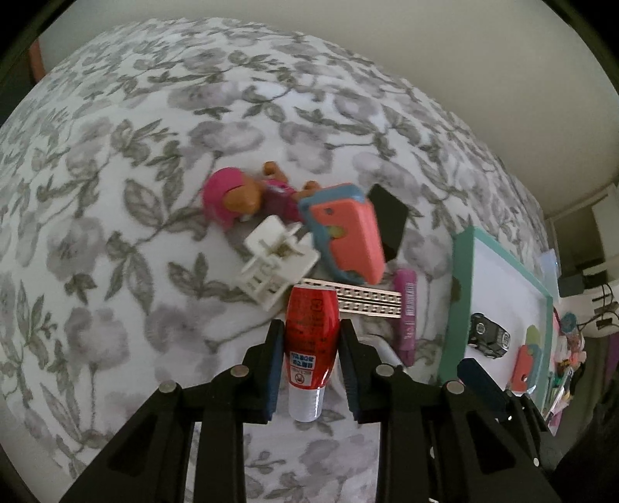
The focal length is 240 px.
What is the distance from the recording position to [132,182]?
0.147 metres

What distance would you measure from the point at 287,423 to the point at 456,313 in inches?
6.77

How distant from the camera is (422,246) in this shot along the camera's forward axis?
208 mm

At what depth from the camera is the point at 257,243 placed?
11.9 centimetres

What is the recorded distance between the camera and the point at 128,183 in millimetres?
145

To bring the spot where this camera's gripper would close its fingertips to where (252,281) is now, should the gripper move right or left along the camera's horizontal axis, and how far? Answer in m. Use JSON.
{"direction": "left", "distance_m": 0.032}

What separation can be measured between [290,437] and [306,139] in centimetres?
25.0

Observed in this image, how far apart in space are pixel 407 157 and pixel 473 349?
223 mm

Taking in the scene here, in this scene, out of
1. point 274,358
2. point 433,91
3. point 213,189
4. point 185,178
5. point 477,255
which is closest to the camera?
point 274,358

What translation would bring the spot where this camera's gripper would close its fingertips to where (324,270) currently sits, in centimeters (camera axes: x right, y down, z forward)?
(1.2, -3.1, 4.1)

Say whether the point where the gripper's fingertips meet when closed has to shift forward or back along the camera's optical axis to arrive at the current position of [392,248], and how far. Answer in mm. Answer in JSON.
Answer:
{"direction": "forward", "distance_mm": 29}

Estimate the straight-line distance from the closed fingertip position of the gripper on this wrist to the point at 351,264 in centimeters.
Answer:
5.0

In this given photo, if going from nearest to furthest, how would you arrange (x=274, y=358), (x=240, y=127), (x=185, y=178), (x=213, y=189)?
(x=274, y=358) → (x=213, y=189) → (x=185, y=178) → (x=240, y=127)

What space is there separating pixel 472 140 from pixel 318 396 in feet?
1.537

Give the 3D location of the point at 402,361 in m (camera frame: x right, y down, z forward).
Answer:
(0.073, 0.075, 0.165)

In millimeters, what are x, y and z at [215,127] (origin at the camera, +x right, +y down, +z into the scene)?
(-85, -127, 180)

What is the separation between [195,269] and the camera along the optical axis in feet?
0.487

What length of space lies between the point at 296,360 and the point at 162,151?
196mm

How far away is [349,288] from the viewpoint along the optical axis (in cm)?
16.0

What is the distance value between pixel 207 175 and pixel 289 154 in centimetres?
7.3

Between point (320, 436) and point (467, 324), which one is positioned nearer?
point (320, 436)

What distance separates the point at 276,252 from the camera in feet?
0.404

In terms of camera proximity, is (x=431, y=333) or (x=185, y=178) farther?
(x=431, y=333)

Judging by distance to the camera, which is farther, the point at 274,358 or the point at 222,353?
the point at 222,353

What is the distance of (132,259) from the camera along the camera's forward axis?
0.135m

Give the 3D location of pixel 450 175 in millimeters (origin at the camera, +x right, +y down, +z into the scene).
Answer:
(184, -117, 253)

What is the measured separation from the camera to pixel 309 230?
0.141 metres
